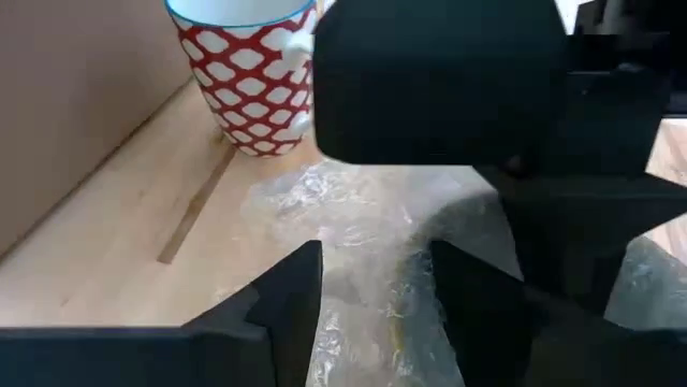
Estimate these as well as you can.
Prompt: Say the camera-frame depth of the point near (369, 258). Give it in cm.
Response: From where the picture was taken, the point near (369, 258) is about 20.3 centimeters away.

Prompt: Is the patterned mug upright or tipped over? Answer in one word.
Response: Upright

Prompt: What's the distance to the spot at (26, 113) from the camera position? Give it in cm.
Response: The spot at (26, 113) lies at roughly 18.6 centimeters from the camera.

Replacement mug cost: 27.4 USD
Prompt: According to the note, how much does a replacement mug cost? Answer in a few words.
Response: 27.4 USD

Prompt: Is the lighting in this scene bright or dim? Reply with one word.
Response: Bright

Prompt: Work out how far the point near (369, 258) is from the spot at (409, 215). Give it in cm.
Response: Straight-line distance, the point near (369, 258) to the spot at (409, 215): 3.8 centimeters.

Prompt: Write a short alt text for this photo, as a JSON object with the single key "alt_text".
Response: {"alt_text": "Black gripper jaws over clear crinkled plastic on a wooden surface, with a red and white patterned mug behind"}

